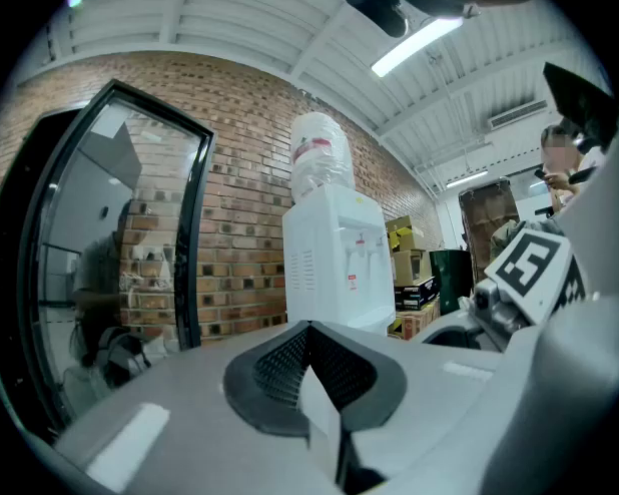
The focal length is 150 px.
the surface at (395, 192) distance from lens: 190.2 cm
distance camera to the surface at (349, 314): 38.3 cm
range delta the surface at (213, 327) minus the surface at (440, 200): -367.6 cm
